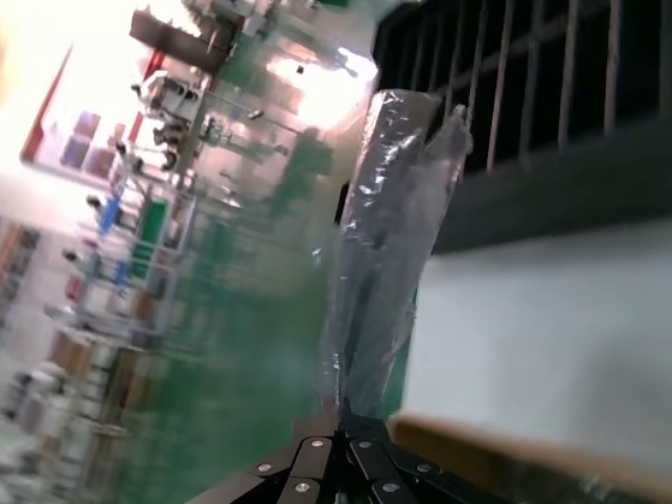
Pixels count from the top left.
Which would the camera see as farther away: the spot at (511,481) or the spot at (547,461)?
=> The spot at (511,481).
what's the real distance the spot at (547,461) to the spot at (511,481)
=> 18.6 cm.
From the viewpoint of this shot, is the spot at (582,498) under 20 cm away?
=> No.
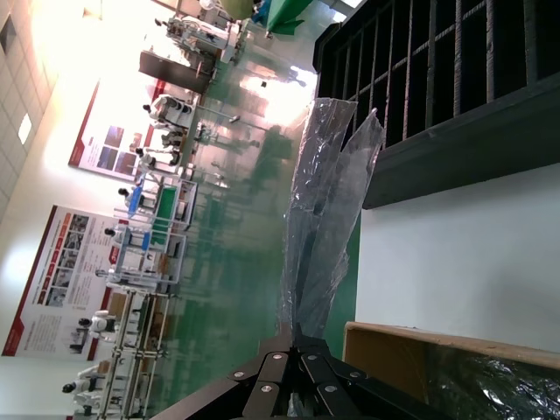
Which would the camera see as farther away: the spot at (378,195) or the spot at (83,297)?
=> The spot at (83,297).
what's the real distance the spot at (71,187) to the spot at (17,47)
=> 239.3 cm.
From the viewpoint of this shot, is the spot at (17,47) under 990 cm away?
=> Yes.
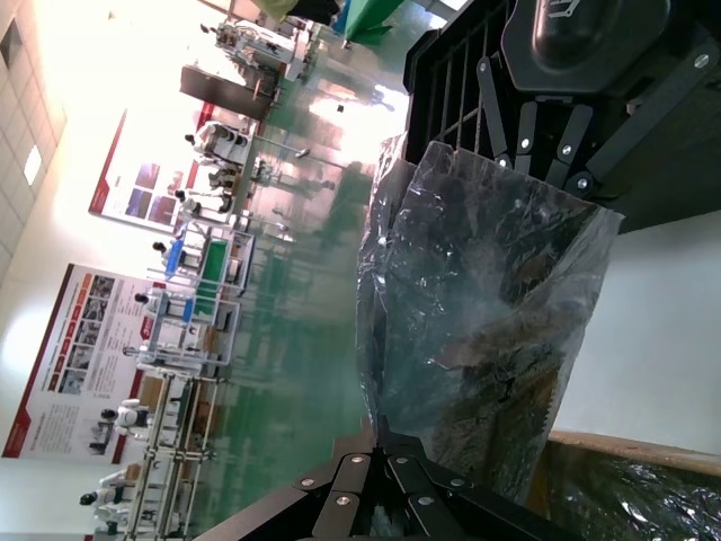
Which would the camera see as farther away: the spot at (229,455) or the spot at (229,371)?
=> The spot at (229,371).
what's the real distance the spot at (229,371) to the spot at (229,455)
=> 135.5 cm.
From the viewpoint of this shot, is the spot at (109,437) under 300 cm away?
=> No.
